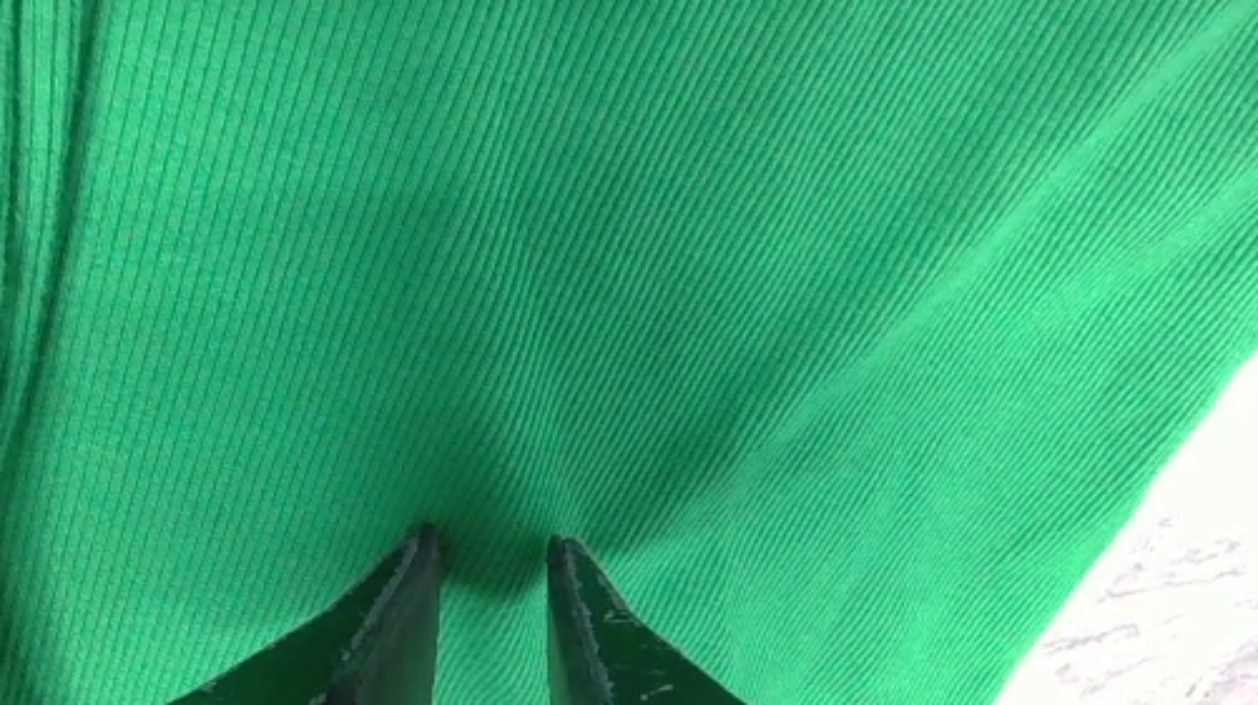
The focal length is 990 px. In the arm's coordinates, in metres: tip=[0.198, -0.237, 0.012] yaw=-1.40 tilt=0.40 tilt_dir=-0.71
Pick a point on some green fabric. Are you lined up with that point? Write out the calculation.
Green fabric: at (787, 217)
Where the gripper would land: (484, 542)
Gap right in the image: about 0.042 m
Gap up in the image: about 0.050 m
Image right, in the arm's axes = (cos(yaw), sin(yaw)) = (cos(-1.40), sin(-1.40)) = (0.170, -0.985)
Image up, in the arm's axes = (-sin(yaw), cos(yaw)) = (0.985, 0.170)
Move = gap right * image right + gap up * image up = 0.042 * (0.170, -0.985) + 0.050 * (0.985, 0.170) = (0.056, -0.033) m
Goal = tip + move = (0.198, -0.237) + (0.056, -0.033) = (0.254, -0.270) m
Distance to move = sqrt(0.056^2 + (-0.033)^2) = 0.065 m
Lined up (within 0.02 m)? 0.065 >= 0.02, so no
